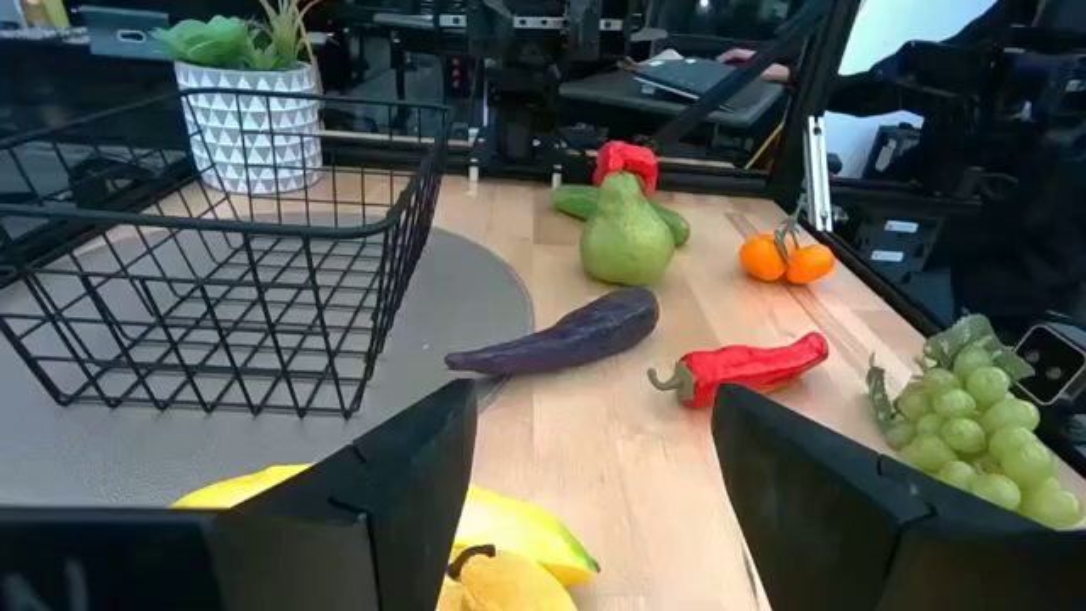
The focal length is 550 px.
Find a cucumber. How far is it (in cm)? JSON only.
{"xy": [574, 196], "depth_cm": 62.0}
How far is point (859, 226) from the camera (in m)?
0.769
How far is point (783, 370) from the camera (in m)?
0.369
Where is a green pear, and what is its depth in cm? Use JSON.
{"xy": [628, 243], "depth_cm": 47.1}
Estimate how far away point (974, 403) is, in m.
0.302
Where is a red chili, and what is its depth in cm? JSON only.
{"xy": [755, 367], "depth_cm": 36.2}
